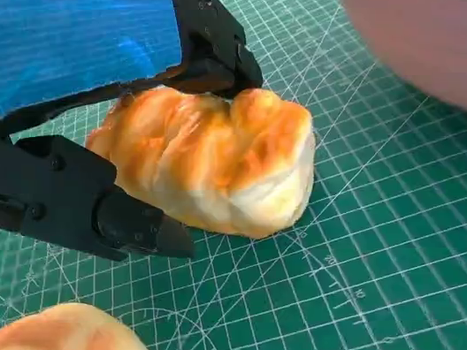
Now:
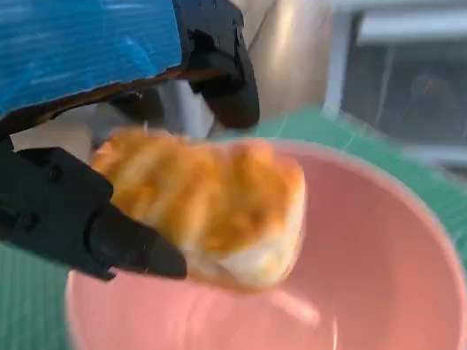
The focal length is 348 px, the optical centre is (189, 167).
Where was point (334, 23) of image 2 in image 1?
out of view
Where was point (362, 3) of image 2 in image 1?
out of view
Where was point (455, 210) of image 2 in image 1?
out of view
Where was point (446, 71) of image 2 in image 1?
out of view
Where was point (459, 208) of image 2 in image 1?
out of view
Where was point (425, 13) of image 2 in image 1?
out of view
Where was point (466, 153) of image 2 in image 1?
out of view
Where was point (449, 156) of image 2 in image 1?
out of view
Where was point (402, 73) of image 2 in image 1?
out of view
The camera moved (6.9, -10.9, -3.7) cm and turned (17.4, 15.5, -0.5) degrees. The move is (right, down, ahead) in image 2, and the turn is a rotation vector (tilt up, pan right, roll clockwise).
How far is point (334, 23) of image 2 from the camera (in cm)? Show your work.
In image 1: out of view, so can't triangulate
Estimated depth ~ 90.5 cm
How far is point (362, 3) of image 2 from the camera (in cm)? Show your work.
In image 1: out of view, so can't triangulate
Estimated depth ~ 78.3 cm
